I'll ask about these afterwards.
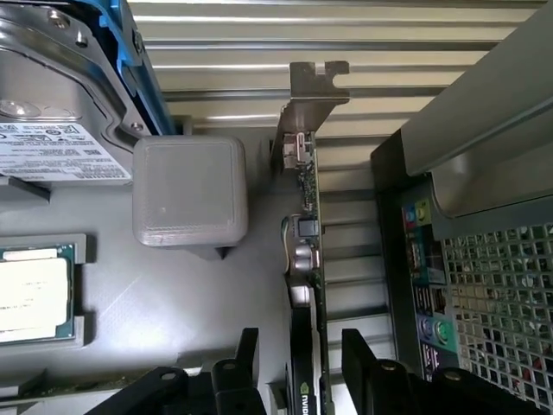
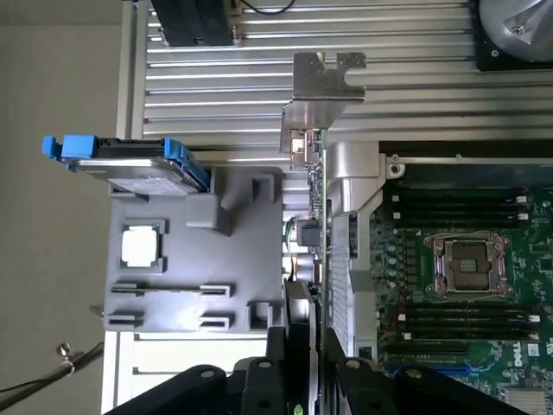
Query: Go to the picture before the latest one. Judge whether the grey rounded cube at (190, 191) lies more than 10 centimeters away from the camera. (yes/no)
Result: No.
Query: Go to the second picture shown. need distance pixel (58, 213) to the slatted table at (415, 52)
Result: 136.7 centimeters.
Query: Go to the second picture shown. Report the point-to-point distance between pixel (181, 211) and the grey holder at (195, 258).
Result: 6.3 centimeters.
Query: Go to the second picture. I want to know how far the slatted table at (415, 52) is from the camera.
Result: 46.4 centimeters.
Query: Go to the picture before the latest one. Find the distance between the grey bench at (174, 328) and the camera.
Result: 20.8 centimeters.
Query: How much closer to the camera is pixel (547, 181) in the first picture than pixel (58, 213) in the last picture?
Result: 119.8 centimeters.
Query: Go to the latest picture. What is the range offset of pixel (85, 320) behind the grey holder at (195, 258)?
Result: 83.6 centimeters.
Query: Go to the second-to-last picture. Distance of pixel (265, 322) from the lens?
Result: 21.6 centimeters.
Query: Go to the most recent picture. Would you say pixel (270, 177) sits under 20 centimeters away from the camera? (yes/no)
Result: No.
